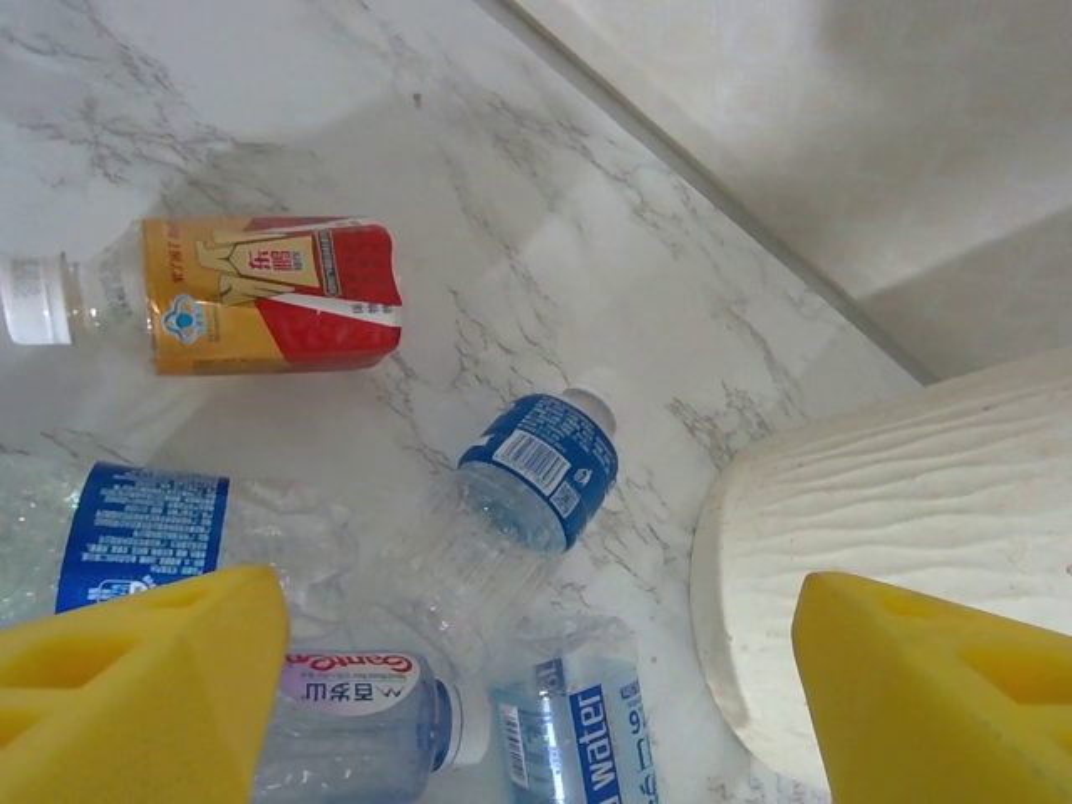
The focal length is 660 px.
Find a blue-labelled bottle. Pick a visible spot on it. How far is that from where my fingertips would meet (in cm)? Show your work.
Where the fingertips would meet: pixel (540, 603), depth: about 9.5 cm
Blue-labelled bottle: pixel (459, 573), depth: about 30.9 cm
Forward = object depth - fingertip depth = 30.9 - 9.5 = 21.4 cm
Right of the fingertips: about -3.6 cm
Down from the fingertips: about 5.3 cm
Total distance = sqrt(forward^2 + right^2 + down^2) = sqrt(21.4^2 + (-3.6)^2 + 5.3^2) = 22.3 cm
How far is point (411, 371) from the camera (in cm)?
32.2
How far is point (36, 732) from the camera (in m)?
0.056
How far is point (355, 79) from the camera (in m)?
0.343
